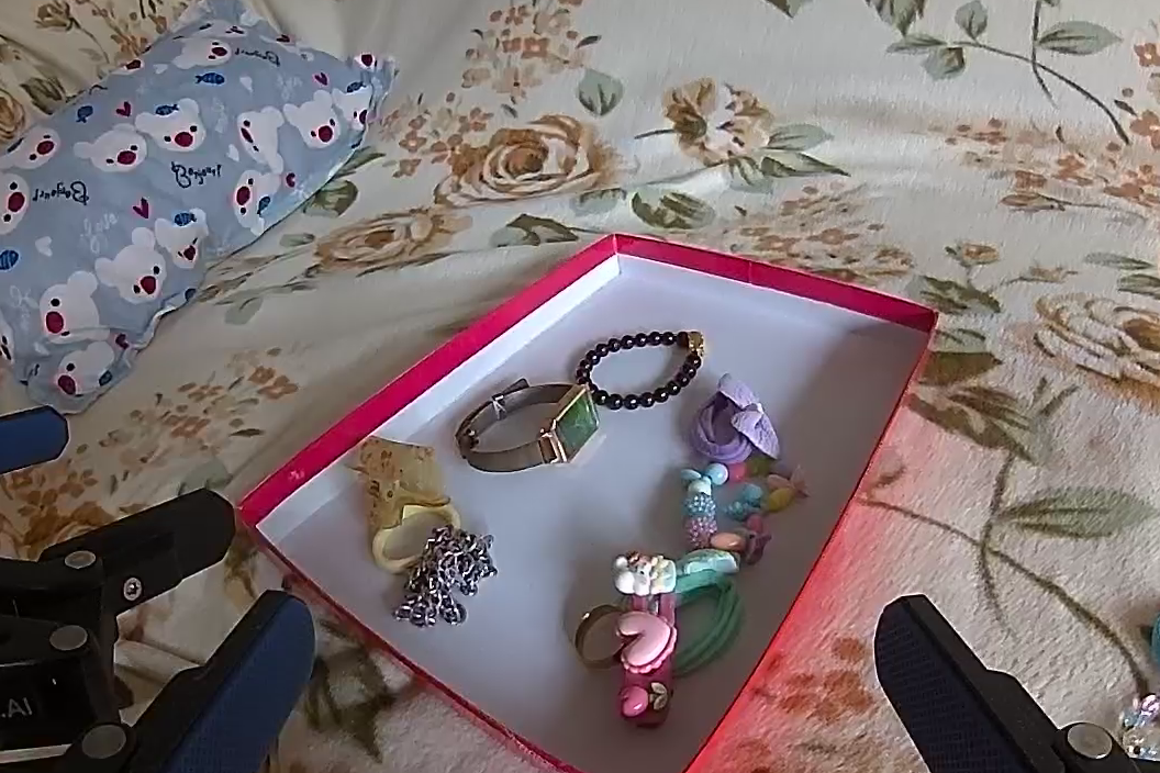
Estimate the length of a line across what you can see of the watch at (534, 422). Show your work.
Physical size ≈ 6.9 cm
Edge pixels: (456, 434), (598, 413)
Size in the image = √((598 - 456)² + (434 - 413)²) = 144 px
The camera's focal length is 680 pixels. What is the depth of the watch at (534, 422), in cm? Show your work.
Depth = focal length × physical size / size in the image = 680 × 6.9 / 144 = 32.6 cm
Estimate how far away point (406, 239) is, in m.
0.60
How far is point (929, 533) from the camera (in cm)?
24.1
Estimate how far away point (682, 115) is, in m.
0.57
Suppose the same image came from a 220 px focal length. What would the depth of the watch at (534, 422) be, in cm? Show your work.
Depth = focal length × physical size / size in the image = 220 × 6.9 / 144 = 10.5 cm
